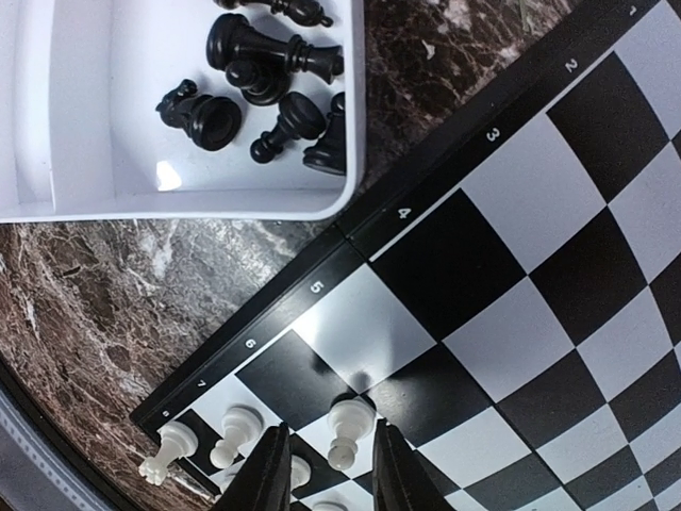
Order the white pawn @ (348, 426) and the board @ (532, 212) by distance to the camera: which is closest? the board
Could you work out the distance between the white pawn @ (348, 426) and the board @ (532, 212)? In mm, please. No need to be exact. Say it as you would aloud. eighty-seven millimetres
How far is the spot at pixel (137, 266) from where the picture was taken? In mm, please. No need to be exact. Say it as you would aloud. one hundred thirty-eight millimetres
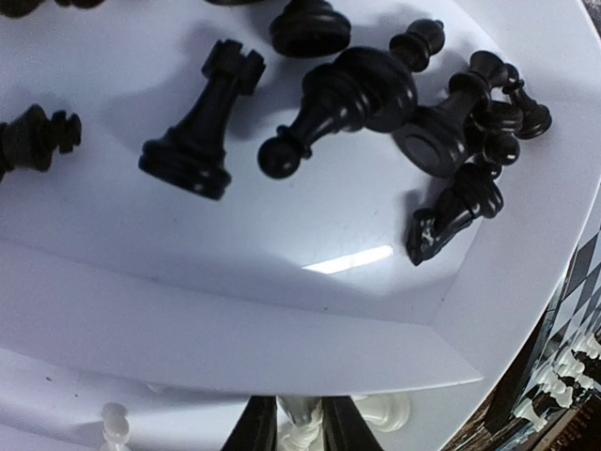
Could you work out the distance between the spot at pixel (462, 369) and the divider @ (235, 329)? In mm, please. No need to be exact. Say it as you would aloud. seventy-two millimetres
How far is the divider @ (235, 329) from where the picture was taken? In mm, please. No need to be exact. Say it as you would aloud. sixty-seven millimetres
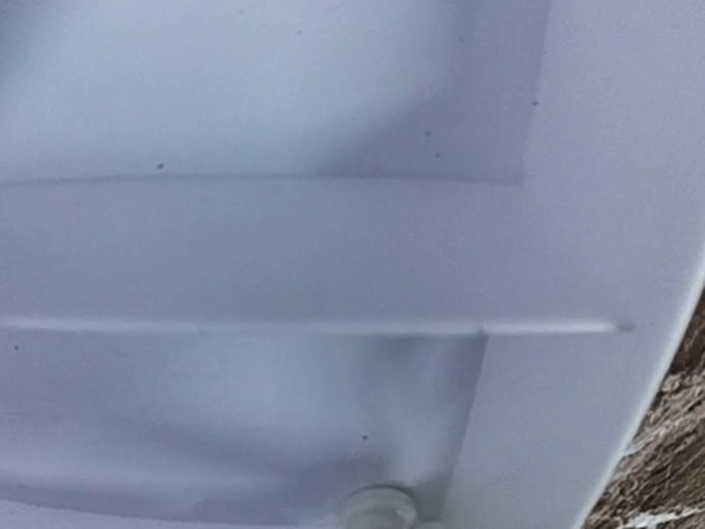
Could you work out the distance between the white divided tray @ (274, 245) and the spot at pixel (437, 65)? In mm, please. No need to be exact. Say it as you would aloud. twenty-nine millimetres
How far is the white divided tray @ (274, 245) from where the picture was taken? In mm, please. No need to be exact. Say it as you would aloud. fifty-nine millimetres
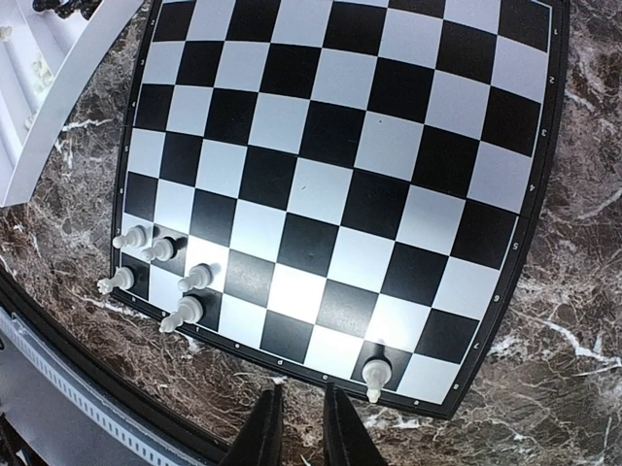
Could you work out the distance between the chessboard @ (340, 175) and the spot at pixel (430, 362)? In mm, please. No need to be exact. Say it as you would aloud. one hundred twenty-four millimetres
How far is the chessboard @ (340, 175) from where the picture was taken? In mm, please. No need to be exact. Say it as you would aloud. one hundred seventy-seven millimetres
